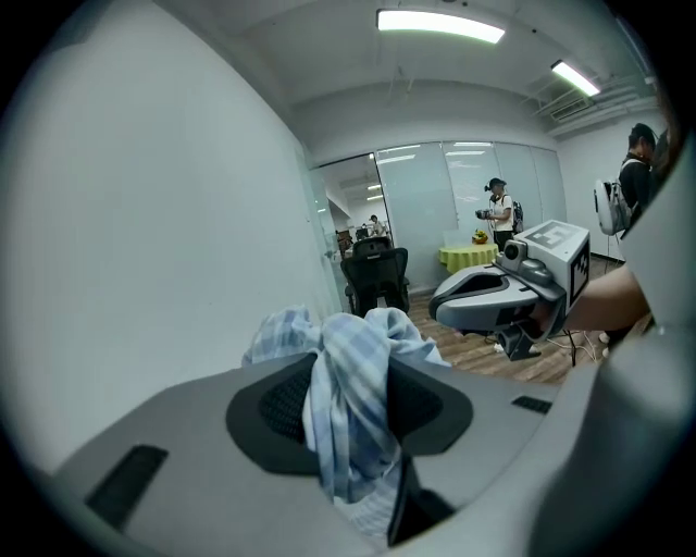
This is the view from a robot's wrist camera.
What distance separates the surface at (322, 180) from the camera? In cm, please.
225.0 cm
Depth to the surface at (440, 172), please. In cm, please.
211.3 cm
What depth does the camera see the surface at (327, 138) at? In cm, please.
206.7 cm
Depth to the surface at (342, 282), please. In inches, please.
80.3 in
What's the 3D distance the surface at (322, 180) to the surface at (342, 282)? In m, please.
1.564 m
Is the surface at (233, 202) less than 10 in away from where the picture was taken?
no
